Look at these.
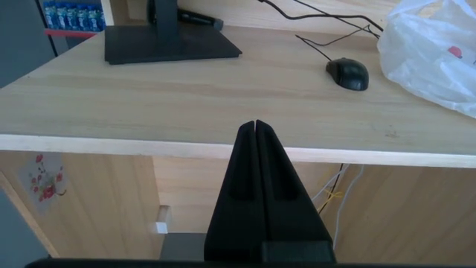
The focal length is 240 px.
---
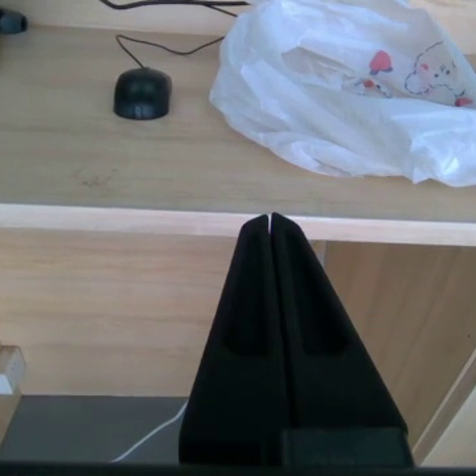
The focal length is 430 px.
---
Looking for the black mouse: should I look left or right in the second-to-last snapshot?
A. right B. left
A.
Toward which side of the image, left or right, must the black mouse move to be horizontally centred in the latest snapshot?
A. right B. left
A.
